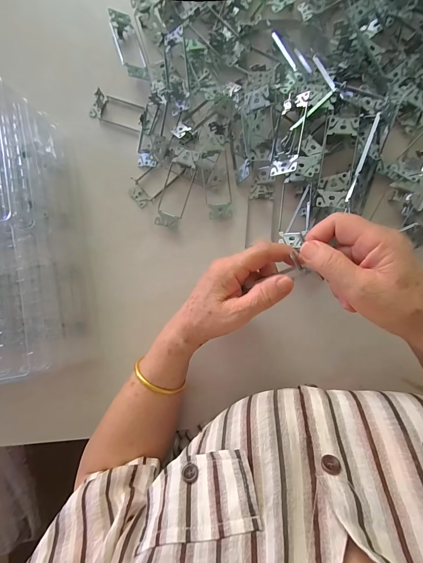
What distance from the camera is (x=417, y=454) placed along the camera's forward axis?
187mm

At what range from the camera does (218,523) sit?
0.580 ft

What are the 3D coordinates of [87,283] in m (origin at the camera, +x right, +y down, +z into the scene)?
(-0.184, 0.004, 0.407)

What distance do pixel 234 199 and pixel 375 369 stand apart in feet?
0.948

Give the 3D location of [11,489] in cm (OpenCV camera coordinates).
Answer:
(-43.3, 45.1, 58.6)

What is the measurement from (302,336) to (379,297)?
0.166 metres

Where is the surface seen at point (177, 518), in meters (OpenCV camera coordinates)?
(-0.023, 0.164, 0.186)

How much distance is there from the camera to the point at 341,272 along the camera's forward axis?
0.231 m

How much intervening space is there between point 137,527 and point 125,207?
362 mm

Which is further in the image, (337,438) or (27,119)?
(27,119)

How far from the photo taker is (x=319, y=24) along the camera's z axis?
14.40 inches

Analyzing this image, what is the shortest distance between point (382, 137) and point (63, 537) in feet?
1.727

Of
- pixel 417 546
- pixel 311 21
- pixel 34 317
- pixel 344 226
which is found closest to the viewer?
pixel 417 546

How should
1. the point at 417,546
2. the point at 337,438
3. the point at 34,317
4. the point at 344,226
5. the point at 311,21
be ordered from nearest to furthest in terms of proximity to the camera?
the point at 417,546 < the point at 337,438 < the point at 344,226 < the point at 34,317 < the point at 311,21

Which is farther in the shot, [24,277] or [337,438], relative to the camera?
[24,277]

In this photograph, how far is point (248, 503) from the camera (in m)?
0.179

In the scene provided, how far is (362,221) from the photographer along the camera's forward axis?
0.240m

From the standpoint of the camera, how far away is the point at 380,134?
1.125 ft

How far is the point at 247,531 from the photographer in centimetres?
17.0

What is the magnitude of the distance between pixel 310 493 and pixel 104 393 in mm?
317

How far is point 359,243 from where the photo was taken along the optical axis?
23.8 centimetres

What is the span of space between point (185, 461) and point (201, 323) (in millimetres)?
120

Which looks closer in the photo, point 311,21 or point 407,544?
point 407,544
